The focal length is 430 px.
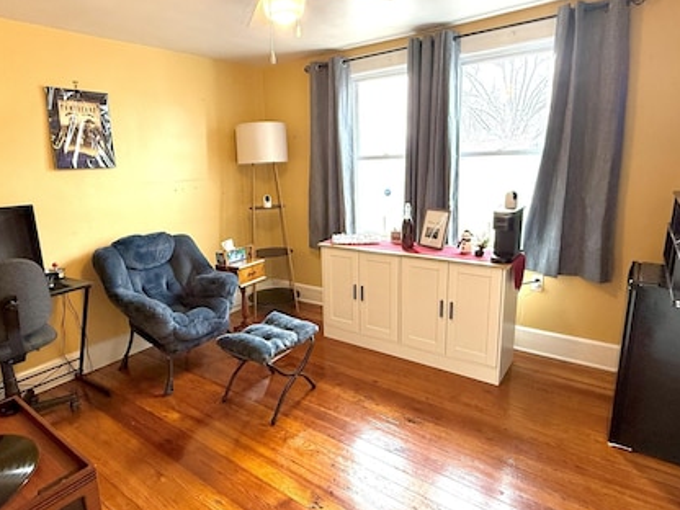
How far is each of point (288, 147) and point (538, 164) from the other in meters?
2.21

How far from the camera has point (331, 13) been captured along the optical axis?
106 inches

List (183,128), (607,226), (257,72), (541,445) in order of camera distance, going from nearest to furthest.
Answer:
(541,445) → (607,226) → (183,128) → (257,72)

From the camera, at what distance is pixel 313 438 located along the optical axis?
7.49 feet

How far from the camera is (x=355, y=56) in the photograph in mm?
3564

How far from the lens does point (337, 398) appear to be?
2.67 metres

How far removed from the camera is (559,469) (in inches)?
82.8

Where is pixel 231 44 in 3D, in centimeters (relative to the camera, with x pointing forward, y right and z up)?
(322, -85, 161)

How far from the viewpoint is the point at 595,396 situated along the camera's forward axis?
8.83 ft

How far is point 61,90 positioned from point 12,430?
2649 millimetres

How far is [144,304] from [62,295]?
0.60 meters

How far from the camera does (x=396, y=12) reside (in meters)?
2.76

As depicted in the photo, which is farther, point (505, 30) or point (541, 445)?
point (505, 30)

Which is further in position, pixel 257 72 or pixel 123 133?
pixel 257 72

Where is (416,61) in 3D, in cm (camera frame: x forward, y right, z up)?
(319, 54, 142)

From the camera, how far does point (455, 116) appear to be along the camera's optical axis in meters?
3.15

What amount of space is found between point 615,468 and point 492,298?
998mm

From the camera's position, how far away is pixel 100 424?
2376mm

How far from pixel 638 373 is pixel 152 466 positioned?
2326 mm

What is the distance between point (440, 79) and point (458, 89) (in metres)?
0.15

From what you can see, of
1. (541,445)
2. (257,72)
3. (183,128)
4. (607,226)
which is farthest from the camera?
(257,72)

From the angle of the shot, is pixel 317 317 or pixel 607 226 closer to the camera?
pixel 607 226

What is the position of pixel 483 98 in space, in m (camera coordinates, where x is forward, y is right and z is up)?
(3.15, 0.99, 1.11)
